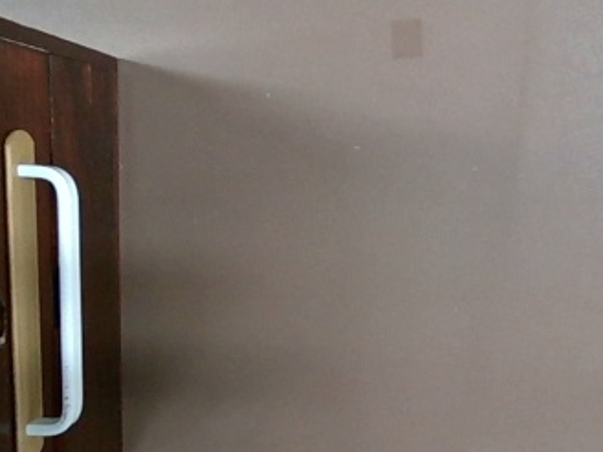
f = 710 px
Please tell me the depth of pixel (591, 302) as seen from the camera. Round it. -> 55 centimetres
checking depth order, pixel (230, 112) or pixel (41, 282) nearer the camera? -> Pixel (41, 282)
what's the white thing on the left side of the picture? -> it's a long handle with bent ends.
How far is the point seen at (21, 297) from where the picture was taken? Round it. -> 44 centimetres
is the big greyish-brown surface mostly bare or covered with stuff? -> mostly bare
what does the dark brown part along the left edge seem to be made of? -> dark stained wood, by the look of it
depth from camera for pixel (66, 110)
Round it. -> 50 centimetres
